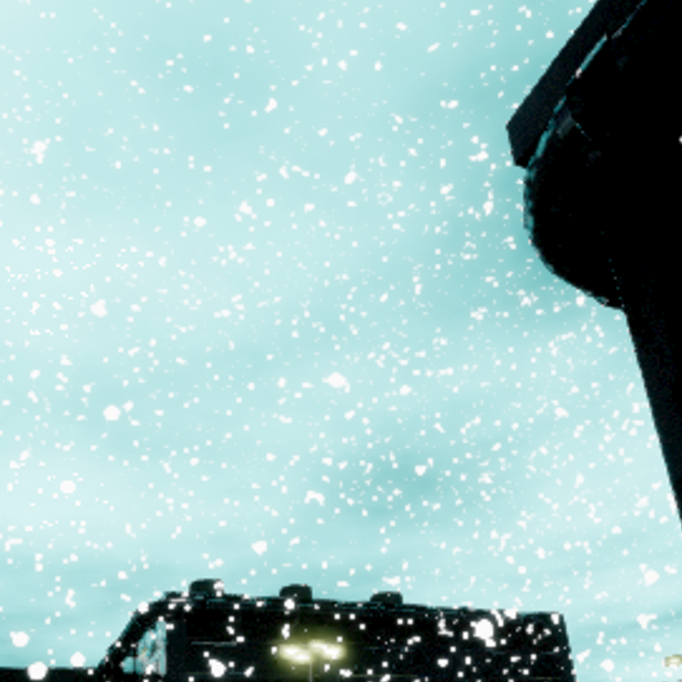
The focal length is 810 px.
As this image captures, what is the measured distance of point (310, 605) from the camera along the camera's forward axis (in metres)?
39.9

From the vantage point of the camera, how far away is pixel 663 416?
27.5 ft

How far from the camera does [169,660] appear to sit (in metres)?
36.6

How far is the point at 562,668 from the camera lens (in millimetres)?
44967

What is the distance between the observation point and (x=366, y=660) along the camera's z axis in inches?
1613

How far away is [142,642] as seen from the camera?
43.0 metres

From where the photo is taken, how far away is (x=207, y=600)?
124ft

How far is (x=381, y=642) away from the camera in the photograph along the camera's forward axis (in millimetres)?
41804
